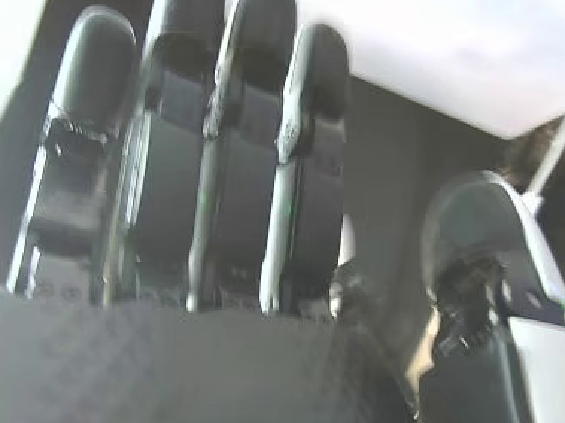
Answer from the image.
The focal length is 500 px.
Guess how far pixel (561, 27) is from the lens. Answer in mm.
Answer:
477 mm
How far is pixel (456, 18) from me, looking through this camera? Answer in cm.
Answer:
54.7 cm
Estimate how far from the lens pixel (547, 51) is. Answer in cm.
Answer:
53.1 cm
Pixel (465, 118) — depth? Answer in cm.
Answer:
86.9 cm
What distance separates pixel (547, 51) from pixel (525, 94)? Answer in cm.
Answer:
13.5 cm
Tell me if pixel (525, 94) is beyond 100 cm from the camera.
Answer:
No
